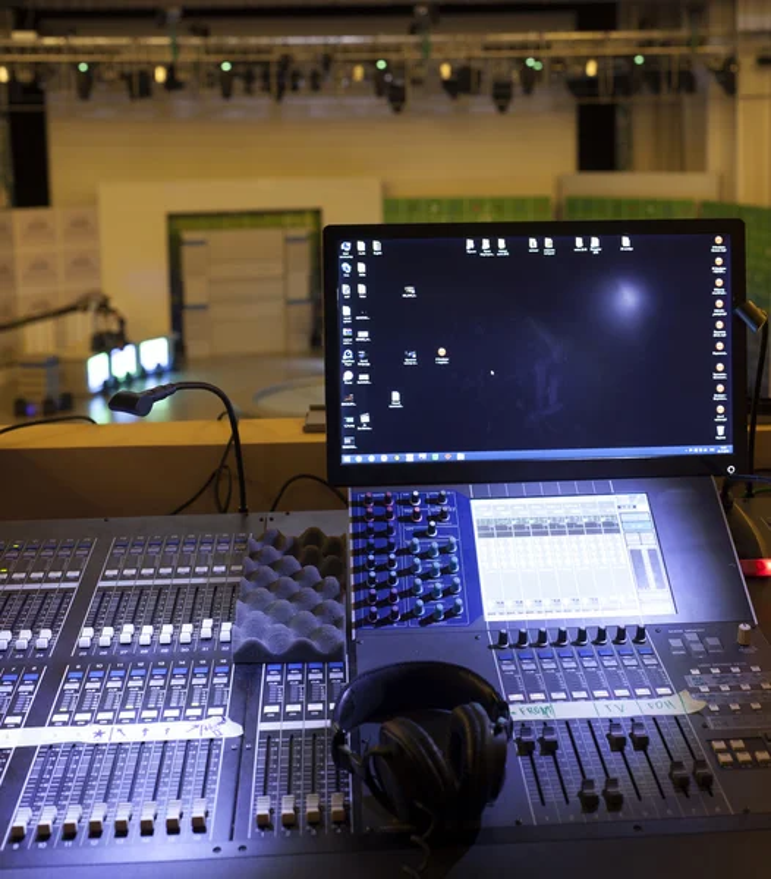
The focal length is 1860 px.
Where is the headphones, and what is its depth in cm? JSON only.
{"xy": [417, 750], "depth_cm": 169.3}
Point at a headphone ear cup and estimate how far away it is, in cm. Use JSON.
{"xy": [475, 758], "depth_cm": 169.9}
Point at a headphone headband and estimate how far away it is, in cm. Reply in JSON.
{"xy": [411, 698], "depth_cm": 192.4}
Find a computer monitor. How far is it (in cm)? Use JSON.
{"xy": [532, 352], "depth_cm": 208.6}
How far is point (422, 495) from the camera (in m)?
2.09
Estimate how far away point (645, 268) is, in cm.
208.1
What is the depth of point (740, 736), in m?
1.83
